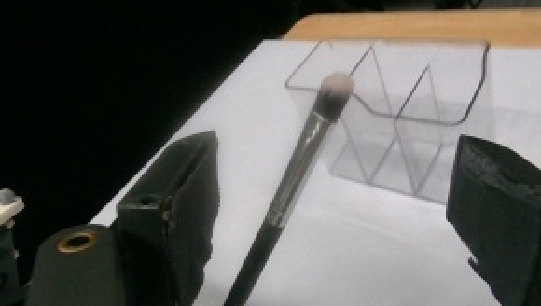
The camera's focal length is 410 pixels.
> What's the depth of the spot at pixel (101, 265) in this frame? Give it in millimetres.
64 mm
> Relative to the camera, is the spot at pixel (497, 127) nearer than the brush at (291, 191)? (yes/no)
no
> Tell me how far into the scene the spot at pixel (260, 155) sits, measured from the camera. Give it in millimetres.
415 mm
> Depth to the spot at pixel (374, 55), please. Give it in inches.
11.7 in
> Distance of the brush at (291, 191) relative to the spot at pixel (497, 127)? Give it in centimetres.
26.4 cm
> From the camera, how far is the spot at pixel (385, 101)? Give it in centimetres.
31.0 cm
